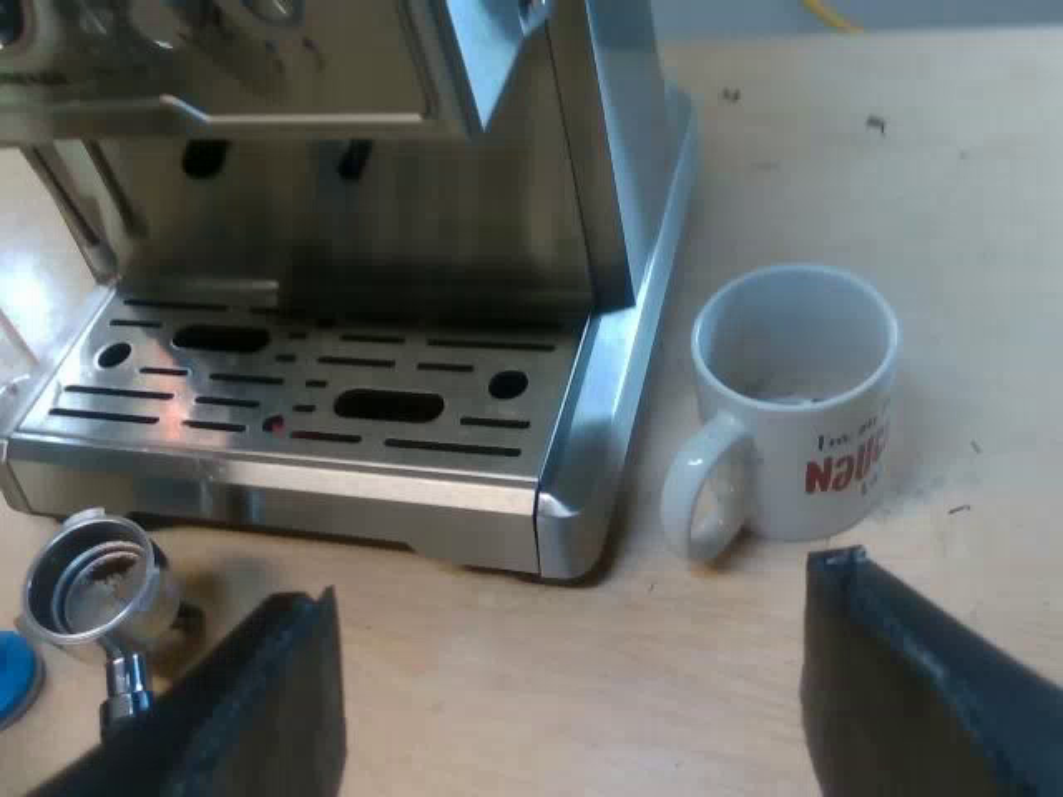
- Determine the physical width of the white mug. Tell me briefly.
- 0.079 metres wide.
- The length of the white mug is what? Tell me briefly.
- Probably 0.122 metres.
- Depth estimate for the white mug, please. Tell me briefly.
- About 0.467 metres.
